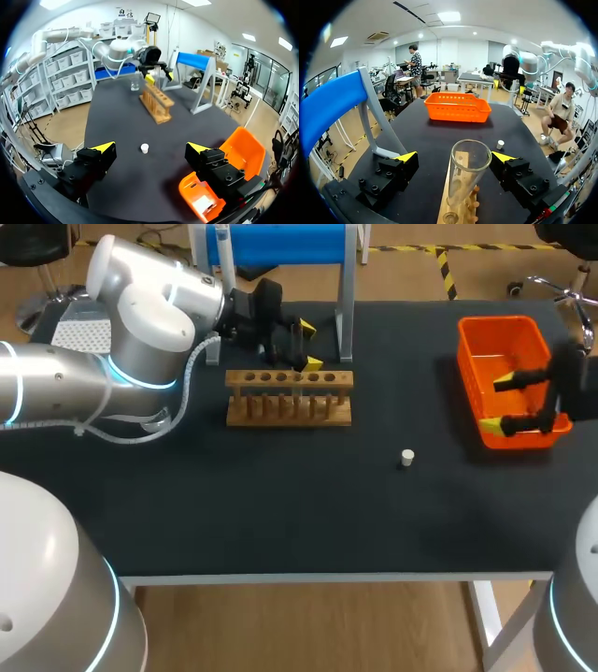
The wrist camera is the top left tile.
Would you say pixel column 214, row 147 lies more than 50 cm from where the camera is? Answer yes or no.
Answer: no
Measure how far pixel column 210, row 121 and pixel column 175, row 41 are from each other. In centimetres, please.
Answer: approximately 291.9 cm
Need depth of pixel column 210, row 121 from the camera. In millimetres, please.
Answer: approximately 394 mm
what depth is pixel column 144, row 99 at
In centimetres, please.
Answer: approximately 52.0 cm
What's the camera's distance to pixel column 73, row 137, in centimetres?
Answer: approximately 116.0 cm
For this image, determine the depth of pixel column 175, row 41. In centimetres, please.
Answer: approximately 240.0 cm
